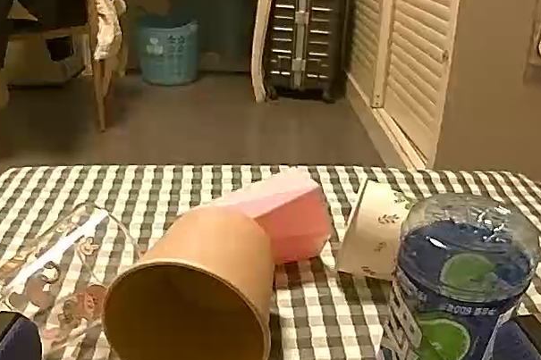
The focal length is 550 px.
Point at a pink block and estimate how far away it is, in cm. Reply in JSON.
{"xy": [289, 205], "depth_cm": 37.3}
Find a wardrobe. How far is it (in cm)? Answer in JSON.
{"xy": [453, 47], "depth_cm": 118.0}
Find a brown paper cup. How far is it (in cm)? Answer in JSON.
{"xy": [185, 317], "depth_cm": 32.5}
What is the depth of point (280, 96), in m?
2.45
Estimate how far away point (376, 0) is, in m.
2.06
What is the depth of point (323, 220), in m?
0.39
